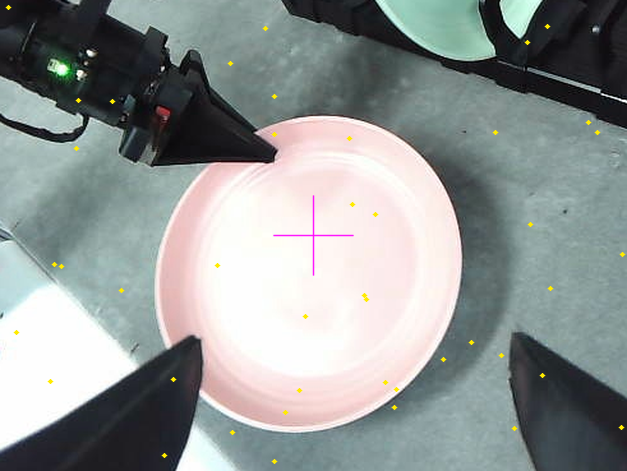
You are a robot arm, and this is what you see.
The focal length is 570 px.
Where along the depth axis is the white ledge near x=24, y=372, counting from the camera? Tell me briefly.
Looks like 49.8 centimetres.
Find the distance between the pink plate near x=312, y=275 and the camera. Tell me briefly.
Estimated at 40.6 centimetres.
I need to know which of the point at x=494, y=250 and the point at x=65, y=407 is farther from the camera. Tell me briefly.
The point at x=65, y=407, by depth.
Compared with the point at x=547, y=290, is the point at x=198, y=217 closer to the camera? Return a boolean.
False
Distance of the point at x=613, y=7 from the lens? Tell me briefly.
Maybe 31.6 centimetres.
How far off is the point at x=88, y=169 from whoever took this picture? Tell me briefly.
57.7 centimetres from the camera.
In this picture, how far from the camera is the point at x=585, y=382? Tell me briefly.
Approximately 9.5 centimetres.
